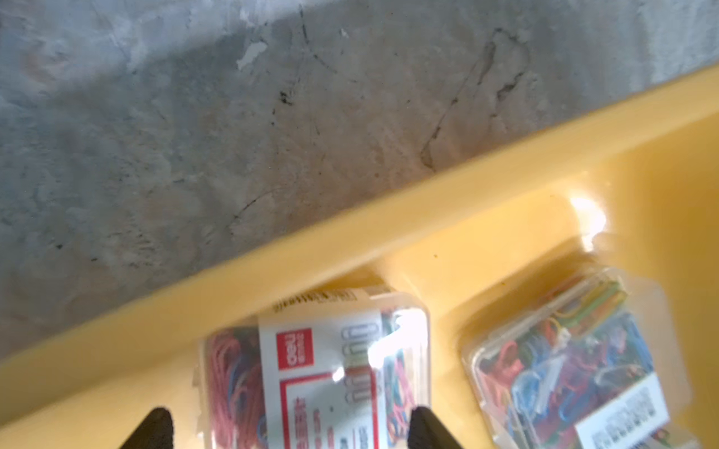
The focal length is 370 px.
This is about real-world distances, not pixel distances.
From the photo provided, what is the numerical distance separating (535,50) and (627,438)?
5.41 inches

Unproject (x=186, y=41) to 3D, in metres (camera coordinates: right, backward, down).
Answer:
(-0.056, -0.110, -0.055)

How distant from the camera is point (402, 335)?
120 mm

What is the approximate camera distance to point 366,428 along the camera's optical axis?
0.381 feet

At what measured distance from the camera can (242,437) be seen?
0.104 metres

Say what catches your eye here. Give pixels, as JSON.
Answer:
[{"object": "yellow tray", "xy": [340, 228]}]

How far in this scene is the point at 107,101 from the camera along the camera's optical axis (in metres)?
0.103

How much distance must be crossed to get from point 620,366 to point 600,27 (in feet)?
0.398

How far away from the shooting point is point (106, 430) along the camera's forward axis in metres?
0.111

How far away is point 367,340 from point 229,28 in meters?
0.102

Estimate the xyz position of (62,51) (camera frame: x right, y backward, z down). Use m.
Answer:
(-0.090, -0.097, -0.049)

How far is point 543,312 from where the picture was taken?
158 mm

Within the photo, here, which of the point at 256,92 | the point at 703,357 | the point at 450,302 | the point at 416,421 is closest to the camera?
the point at 416,421

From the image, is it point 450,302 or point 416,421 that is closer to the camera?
point 416,421

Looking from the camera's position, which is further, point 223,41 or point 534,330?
point 534,330

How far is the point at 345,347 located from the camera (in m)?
0.112

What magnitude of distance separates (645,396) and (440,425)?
0.355 ft

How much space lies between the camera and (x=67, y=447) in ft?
0.352
